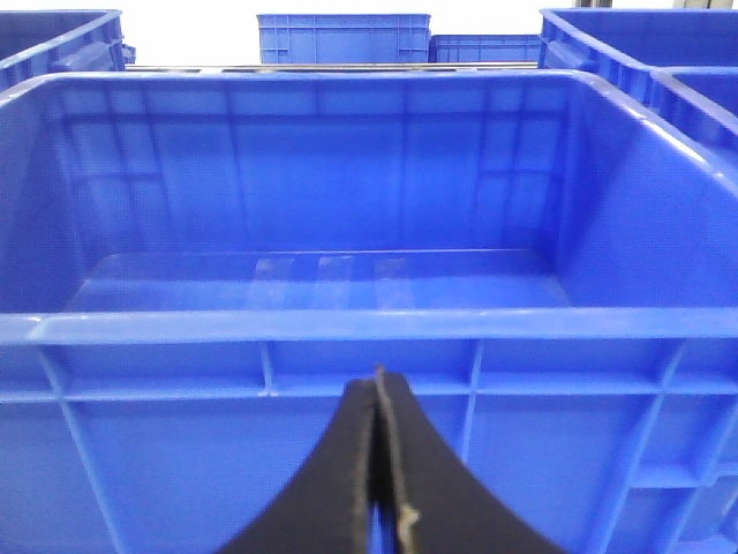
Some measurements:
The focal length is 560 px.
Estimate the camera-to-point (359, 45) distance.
1157 millimeters
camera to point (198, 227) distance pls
476 millimeters
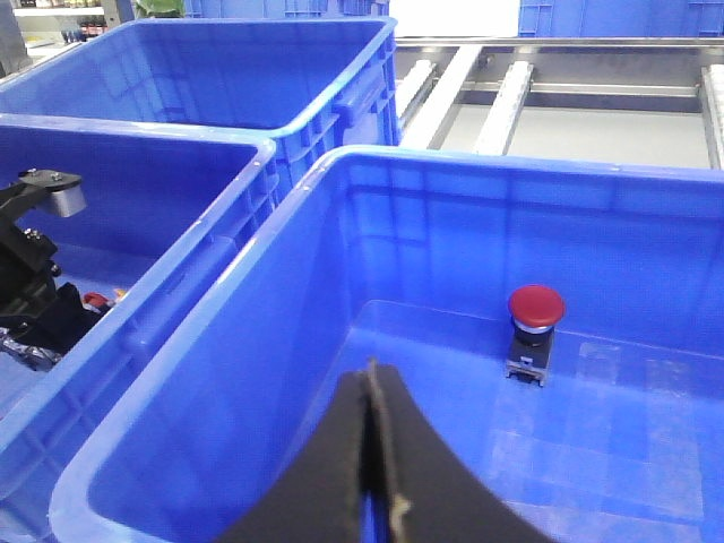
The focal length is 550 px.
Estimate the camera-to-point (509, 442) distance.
384 millimeters
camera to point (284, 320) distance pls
374 millimeters
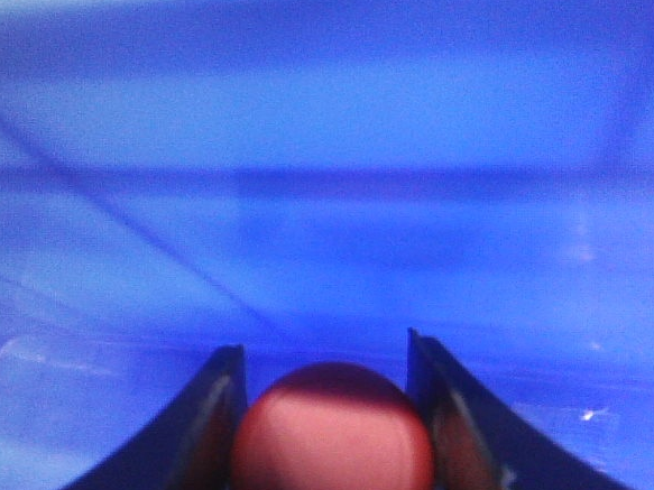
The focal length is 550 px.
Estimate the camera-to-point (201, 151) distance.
86 millimeters
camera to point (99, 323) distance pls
193 millimeters
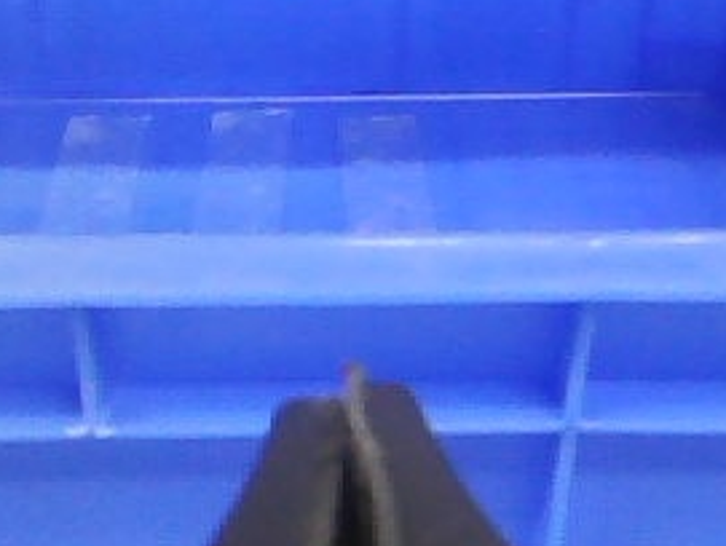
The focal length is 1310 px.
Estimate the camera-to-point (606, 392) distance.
183 millimeters
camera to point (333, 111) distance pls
476 millimeters
